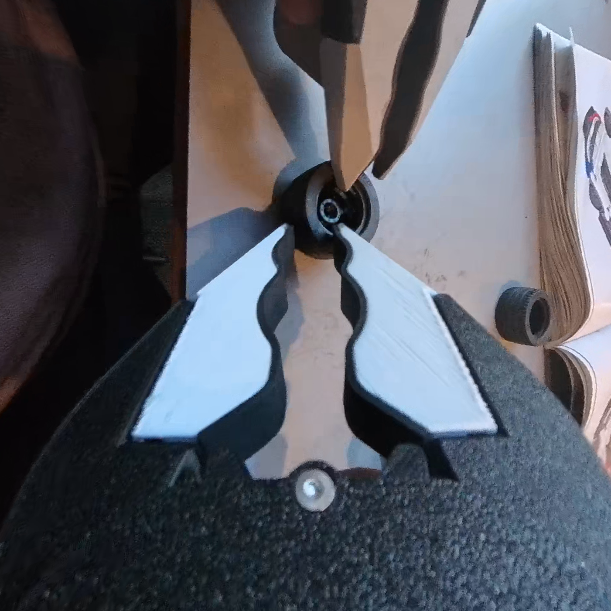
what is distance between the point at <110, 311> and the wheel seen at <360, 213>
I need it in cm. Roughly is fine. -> approx. 15 centimeters
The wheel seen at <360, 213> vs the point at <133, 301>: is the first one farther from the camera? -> no
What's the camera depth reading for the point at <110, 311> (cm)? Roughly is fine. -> approx. 21 centimeters
